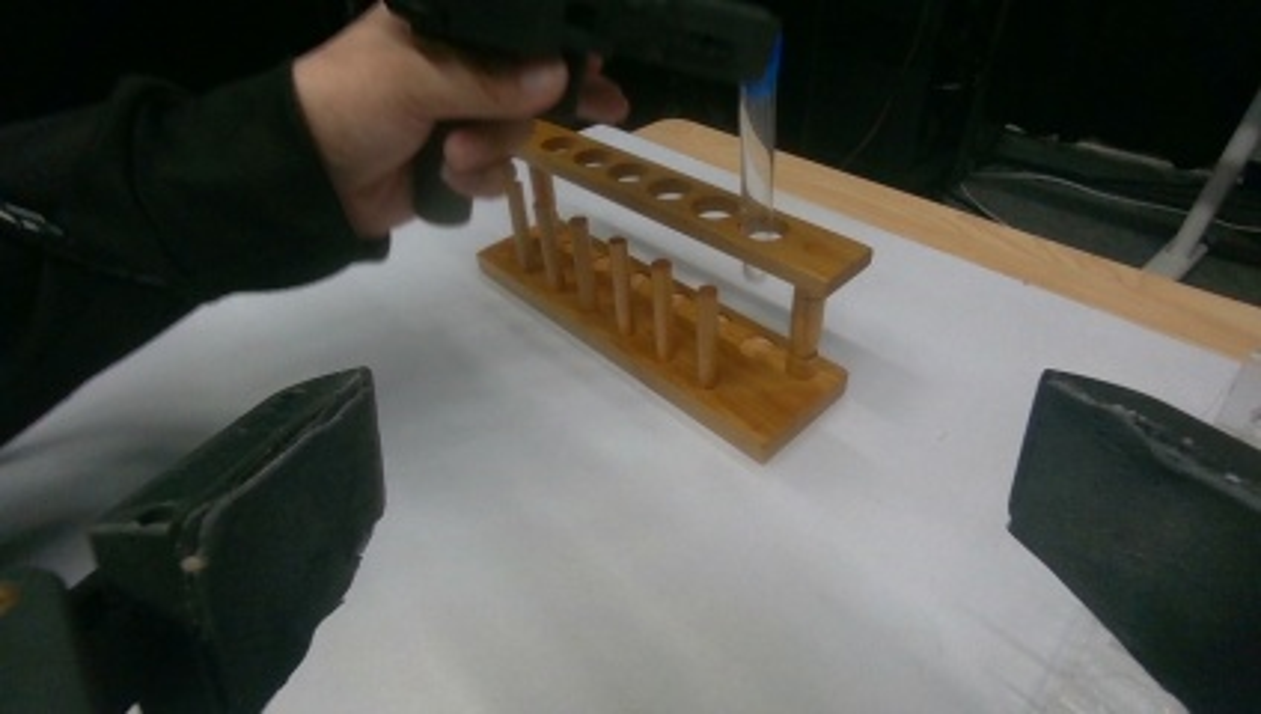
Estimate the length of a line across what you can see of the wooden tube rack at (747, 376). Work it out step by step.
Actual span ≈ 10.2 cm
Edge pixels: (639, 377), (714, 189)
Span in pixels = sqrt((714 - 639)^2 + (377 - 189)^2) = 202 px
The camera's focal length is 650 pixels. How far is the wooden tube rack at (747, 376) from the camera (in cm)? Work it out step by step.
Depth = focal length * actual span / span in pixels = 650 * 10.2 / 202 = 32.8 cm
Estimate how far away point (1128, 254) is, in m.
1.480
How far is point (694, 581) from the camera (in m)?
0.257
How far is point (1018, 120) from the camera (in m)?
1.954
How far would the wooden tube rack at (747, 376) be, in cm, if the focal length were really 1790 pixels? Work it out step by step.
Depth = focal length * actual span / span in pixels = 1790 * 10.2 / 202 = 90.4 cm
